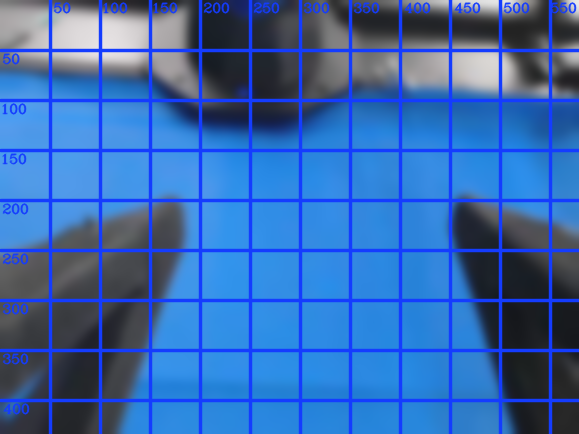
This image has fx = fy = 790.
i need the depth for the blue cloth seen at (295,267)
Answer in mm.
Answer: 570 millimeters
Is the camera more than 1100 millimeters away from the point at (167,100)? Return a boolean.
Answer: false
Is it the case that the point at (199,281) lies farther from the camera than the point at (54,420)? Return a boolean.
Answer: true
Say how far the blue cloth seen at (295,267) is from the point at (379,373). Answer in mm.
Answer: 102 millimeters
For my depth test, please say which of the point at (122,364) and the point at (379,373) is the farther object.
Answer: the point at (379,373)
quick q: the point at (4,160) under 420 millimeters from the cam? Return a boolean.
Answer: false
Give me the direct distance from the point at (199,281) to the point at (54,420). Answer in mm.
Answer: 426 millimeters
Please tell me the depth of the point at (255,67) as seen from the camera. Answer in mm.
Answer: 671 millimeters
